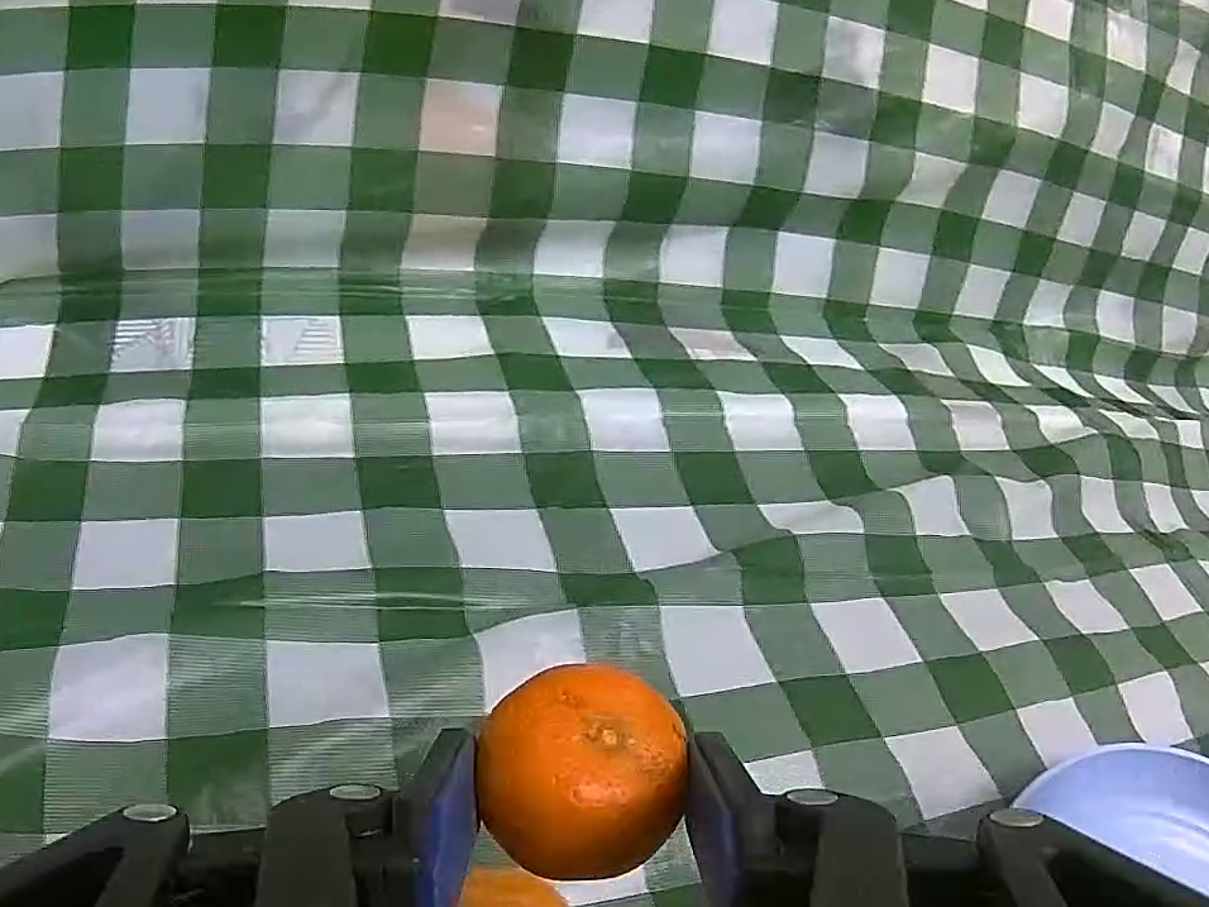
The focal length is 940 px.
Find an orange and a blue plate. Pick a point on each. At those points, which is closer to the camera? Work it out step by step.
Orange: pixel (582, 752), depth ≈ 13.7 cm
Blue plate: pixel (1179, 815), depth ≈ 27.0 cm
Comparison: 13.7 < 27.0
Closer: orange
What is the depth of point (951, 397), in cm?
43.6
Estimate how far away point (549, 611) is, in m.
0.290
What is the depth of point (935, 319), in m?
0.494
